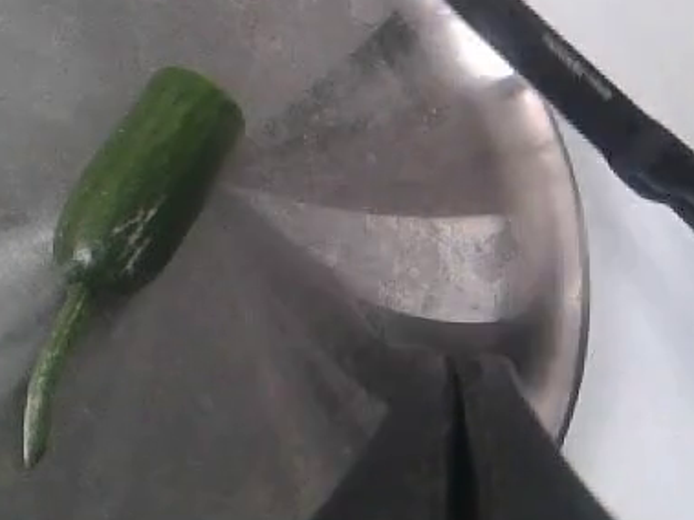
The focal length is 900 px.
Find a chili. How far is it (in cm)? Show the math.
Position in the image: (132, 200)
Opposite edges: (56, 232), (139, 286)
Size in the image = sqrt((139 - 56)**2 + (286 - 232)**2) = 99 px
Real size ~ 2.2 cm
Depth = focal length * real size / size in the image = 900 * 2.2 / 99 = 20.0 cm
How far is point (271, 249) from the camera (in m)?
0.252
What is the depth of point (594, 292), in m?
0.315
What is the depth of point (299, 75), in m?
0.284
